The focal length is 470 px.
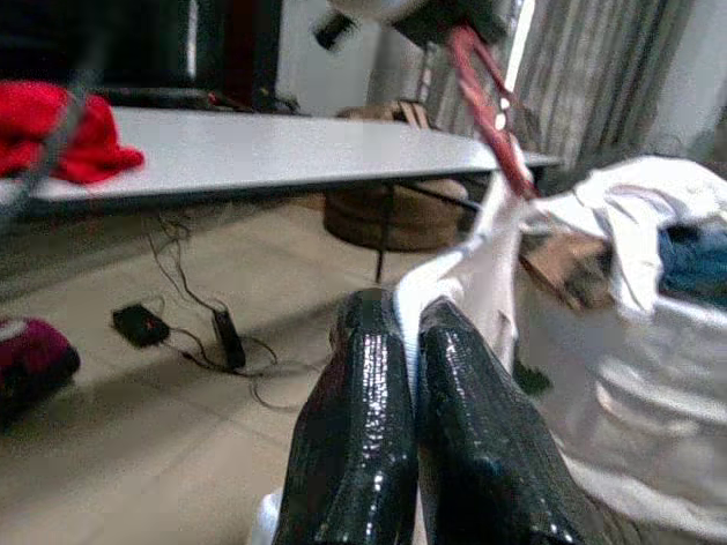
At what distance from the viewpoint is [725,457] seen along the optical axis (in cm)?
50.3

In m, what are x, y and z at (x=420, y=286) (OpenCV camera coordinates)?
(0.011, 0.003, 0.089)

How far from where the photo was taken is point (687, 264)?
1.540ft

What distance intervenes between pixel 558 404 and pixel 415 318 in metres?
0.584

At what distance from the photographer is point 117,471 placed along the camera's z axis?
94.0cm

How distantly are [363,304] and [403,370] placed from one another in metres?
0.016

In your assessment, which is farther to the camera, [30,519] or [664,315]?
[30,519]

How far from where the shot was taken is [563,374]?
22.93 inches

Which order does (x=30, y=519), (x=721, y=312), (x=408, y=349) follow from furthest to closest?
(x=30, y=519)
(x=721, y=312)
(x=408, y=349)

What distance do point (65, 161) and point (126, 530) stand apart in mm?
686

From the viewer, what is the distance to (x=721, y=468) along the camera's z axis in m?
0.509

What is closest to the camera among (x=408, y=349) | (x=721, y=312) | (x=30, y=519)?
(x=408, y=349)

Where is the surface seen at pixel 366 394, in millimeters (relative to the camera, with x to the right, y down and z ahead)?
(0, 16, 62)

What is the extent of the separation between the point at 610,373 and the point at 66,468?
1.012m

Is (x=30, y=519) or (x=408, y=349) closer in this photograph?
(x=408, y=349)

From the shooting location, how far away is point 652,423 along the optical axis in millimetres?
510

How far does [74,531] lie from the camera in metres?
0.827

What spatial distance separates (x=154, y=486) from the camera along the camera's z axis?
3.019ft

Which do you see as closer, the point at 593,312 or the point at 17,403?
the point at 593,312

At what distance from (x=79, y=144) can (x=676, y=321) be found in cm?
68.3

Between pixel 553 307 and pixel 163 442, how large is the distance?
87.8 cm

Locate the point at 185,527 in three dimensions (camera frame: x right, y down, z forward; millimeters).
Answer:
(-328, 470, 855)

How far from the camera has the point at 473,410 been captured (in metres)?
0.062
